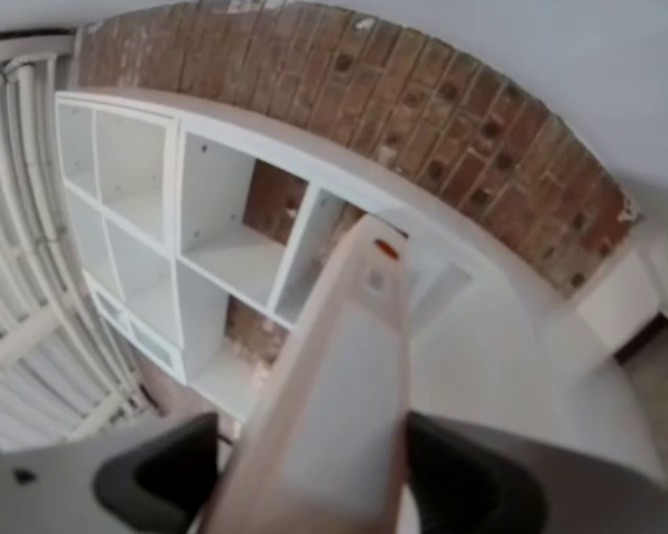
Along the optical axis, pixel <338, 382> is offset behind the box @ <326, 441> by 2.1 centimetres.
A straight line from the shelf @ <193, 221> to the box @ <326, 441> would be 50.1 centimetres long.
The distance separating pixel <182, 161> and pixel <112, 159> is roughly 35.4 centimetres.
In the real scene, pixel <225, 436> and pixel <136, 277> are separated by 257.8 centimetres, point to point.
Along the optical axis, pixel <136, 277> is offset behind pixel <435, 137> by 21.0 centimetres.
